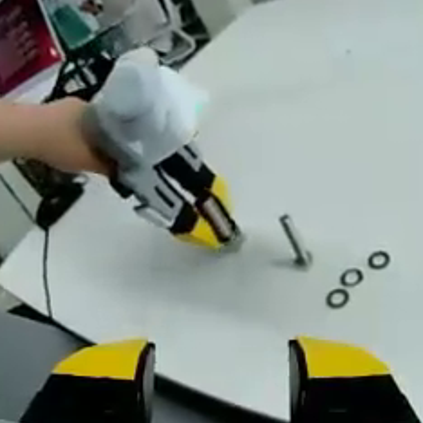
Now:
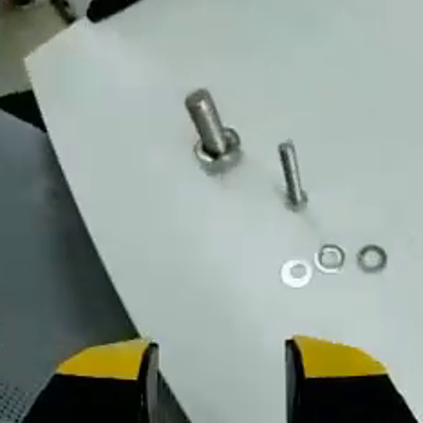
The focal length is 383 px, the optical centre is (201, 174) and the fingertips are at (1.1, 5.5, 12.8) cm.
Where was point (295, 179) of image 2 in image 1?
[299, 243]
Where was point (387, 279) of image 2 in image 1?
[395, 269]
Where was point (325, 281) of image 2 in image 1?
[358, 292]
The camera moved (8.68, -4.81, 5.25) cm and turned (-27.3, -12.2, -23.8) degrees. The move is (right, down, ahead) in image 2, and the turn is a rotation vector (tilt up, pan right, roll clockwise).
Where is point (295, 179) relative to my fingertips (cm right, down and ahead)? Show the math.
Same point in image 1: (299, 243)
Lens distortion: small
Without the rotation = (299, 243) rotated by (27.3, 12.2, 23.8) degrees = (391, 115)
Parallax in x = 391 - 295 = 96 px
Pixels from centre = 391 - 201 = 190 px
Depth = (focal length * move right - pixels from centre * move ahead) / parallax = (383 * 8.68 - 190 * 5.25) / 96 = (3324.44 - 997.5) / 96 = 2326.94 / 96 = 24.2 cm
Right of the camera ~ 6.1 cm
Down from the camera ~ 0.4 cm
Offset = (right, down, depth) - fingertips = (6.1, 0.4, 24.2) - (1.1, 5.5, 12.8) = (5.0, -5.1, 11.4) cm
Between the fingers? no
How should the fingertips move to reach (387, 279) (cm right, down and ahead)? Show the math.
Same point in image 1: (395, 269)
Lens distortion: too large to triangulate
Depth ~ 21.7 cm
Right of the camera ~ 11.9 cm
Down from the camera ~ 6.7 cm
Offset = (right, down, depth) - fingertips = (11.9, 6.7, 21.7) - (1.1, 5.5, 12.8) = (10.8, 1.2, 8.9) cm
Between the fingers? no
